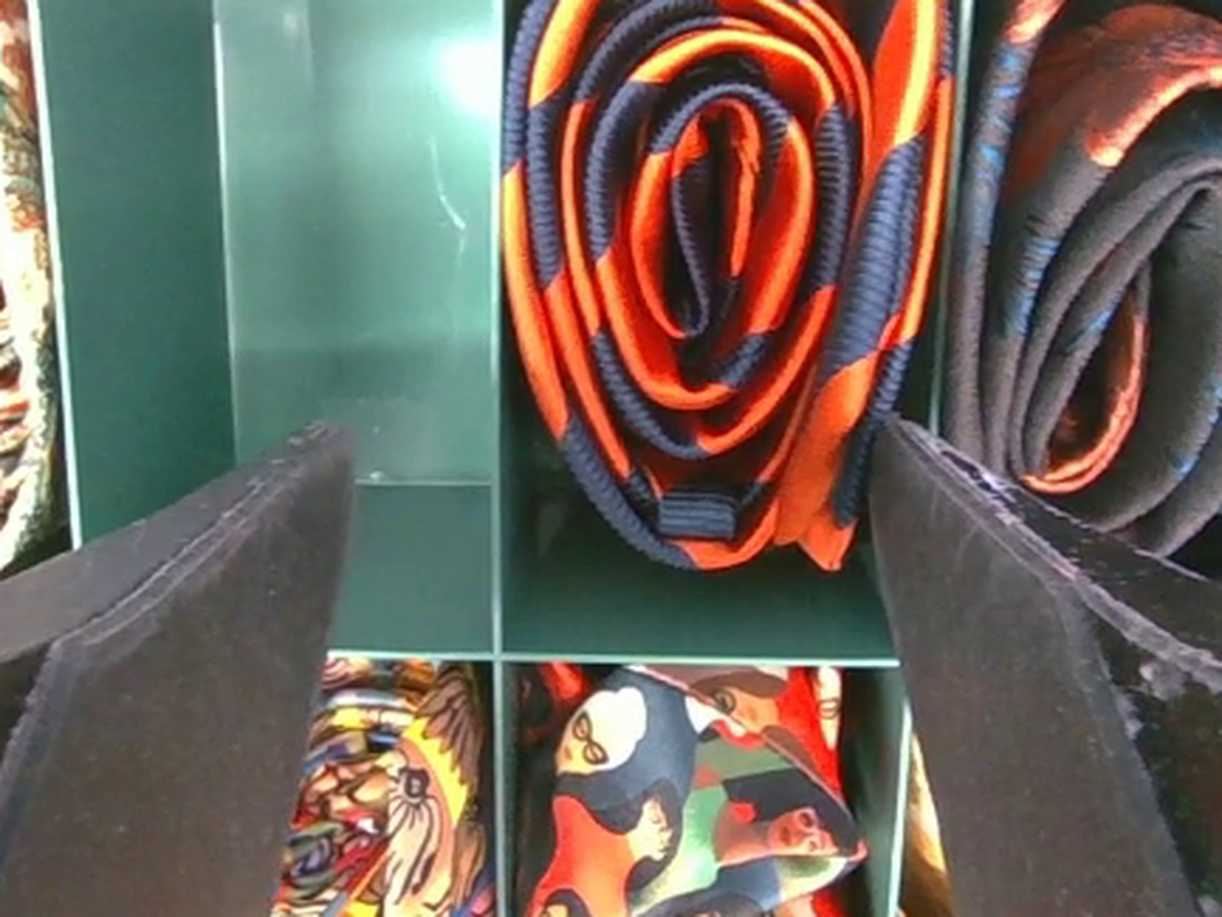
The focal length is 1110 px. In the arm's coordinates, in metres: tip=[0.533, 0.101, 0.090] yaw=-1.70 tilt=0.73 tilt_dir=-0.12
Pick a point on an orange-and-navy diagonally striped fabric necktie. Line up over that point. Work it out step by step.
Orange-and-navy diagonally striped fabric necktie: pixel (729, 86)
Where the gripper would land: (608, 425)
Offset right in the picture ≈ 0.017 m
Offset up in the picture ≈ 0.048 m
Picture right, in the arm's axes = (cos(yaw), sin(yaw)) = (cos(-1.70), sin(-1.70)) = (-0.129, -0.992)
Picture up, in the arm's axes = (-sin(yaw), cos(yaw)) = (0.992, -0.129)
Move = offset right × picture right + offset up × picture up = 0.017 × (-0.129, -0.992) + 0.048 × (0.992, -0.129) = (0.045, -0.023) m
New position = tip + move = (0.533, 0.101) + (0.045, -0.023) = (0.578, 0.078) m
Distance to move = √(0.045² + (-0.023)²) = 0.051 m
Lined up to begin with (within 0.02 m)? 0.051 ≥ 0.02, so no
